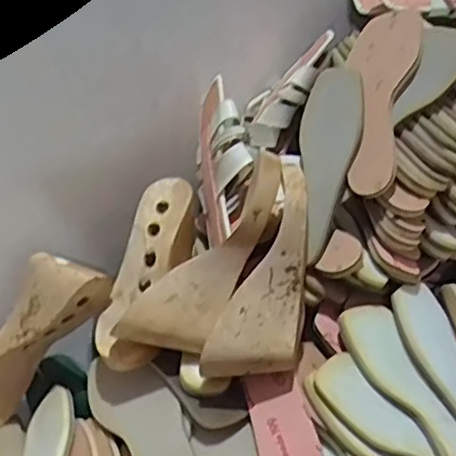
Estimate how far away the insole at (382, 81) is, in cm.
70.3
